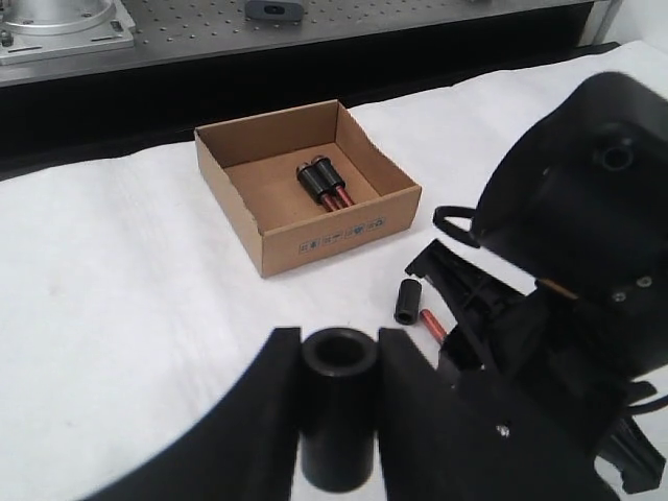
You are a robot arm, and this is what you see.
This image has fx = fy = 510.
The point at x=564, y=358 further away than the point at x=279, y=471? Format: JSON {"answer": true}
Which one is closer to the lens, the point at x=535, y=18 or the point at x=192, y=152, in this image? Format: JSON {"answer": "point at x=192, y=152"}
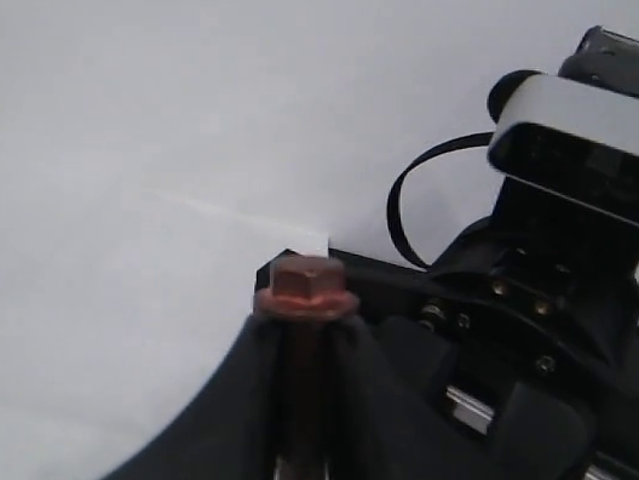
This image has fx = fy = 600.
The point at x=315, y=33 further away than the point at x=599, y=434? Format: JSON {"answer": true}
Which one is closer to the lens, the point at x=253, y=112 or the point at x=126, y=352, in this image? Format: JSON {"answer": "point at x=126, y=352"}
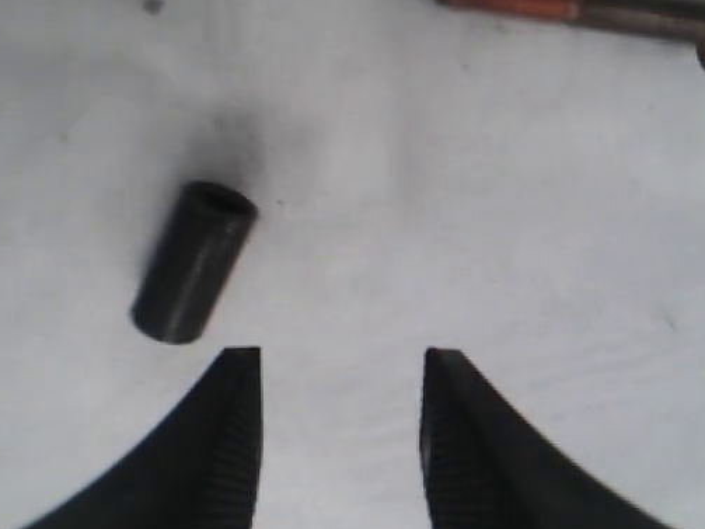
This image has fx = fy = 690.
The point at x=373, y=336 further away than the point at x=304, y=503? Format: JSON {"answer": false}
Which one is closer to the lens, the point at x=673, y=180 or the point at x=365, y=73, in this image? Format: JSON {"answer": "point at x=365, y=73"}
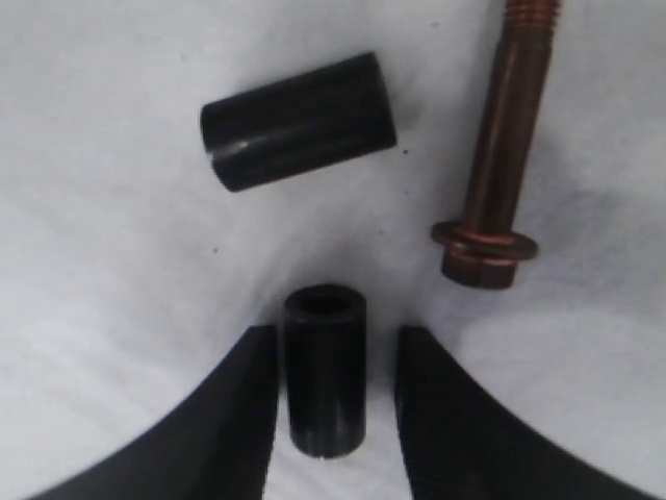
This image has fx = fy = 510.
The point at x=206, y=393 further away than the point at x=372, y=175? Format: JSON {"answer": false}
